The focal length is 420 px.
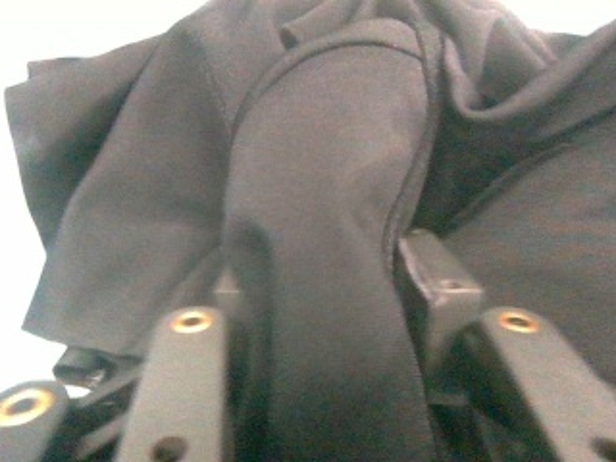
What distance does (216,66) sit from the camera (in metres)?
0.105

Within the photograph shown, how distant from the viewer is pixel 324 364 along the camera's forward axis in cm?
6.8

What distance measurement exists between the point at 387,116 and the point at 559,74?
53mm

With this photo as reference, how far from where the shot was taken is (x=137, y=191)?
11.9cm

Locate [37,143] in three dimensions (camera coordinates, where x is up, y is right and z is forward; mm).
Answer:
(26, -80, 119)

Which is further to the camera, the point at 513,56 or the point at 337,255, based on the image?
the point at 513,56

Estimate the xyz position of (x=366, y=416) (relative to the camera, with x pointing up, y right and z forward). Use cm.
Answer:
(-3.0, 0.9, 6.8)

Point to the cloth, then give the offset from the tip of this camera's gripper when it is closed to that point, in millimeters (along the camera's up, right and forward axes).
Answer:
[326, 239], offset (6, -2, -38)

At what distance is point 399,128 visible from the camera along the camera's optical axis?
3.54 inches

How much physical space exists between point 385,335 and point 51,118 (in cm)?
11.3

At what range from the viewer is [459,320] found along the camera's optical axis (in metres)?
0.071

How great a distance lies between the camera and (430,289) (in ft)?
0.235

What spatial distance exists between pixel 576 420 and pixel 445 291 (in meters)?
0.025

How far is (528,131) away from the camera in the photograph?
0.373 ft

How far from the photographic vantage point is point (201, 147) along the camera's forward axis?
11.6cm

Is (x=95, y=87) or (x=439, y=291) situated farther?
(x=95, y=87)

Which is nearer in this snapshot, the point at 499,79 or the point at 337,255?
the point at 337,255
